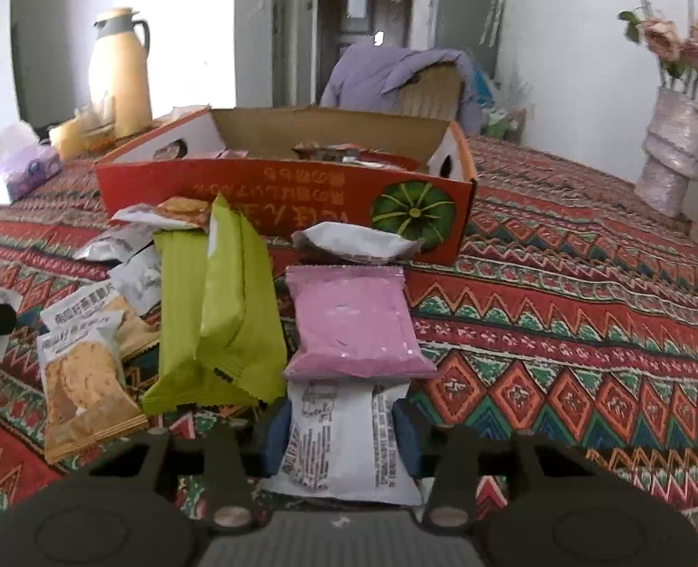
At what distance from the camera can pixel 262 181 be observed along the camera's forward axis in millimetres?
258

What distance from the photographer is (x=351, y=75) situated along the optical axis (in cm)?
115.5

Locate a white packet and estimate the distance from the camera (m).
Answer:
[356, 244], 0.221 m

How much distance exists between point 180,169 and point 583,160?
4.383 ft

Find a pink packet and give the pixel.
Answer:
[354, 321]

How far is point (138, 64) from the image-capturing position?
23.45 inches

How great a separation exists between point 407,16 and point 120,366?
16.292 ft

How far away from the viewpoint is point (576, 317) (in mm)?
236

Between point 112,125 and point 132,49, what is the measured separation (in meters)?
0.195

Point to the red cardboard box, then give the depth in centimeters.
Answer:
[292,202], 26.5 centimeters

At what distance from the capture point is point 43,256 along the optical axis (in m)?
0.273

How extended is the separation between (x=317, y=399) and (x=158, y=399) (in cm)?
7.6

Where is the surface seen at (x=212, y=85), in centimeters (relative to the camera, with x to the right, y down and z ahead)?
(-106.5, -160.8, 249.6)

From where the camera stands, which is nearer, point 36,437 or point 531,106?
point 36,437

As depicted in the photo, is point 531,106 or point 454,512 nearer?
point 454,512

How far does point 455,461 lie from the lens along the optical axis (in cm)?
7.3

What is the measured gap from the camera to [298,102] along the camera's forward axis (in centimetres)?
404.2

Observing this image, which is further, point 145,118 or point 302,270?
point 145,118

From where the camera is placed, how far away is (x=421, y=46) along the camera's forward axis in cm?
386.8

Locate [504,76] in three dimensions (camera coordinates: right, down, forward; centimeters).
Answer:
(112.5, -154.5, 221.7)
